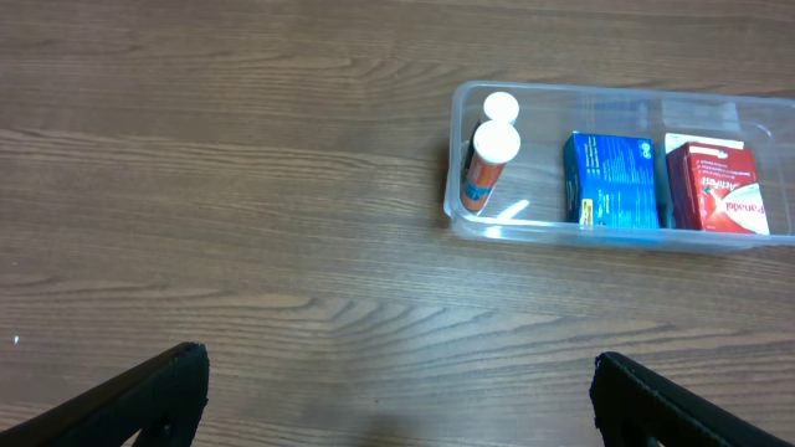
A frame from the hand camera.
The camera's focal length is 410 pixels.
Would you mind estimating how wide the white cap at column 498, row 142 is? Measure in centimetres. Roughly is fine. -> 3 cm
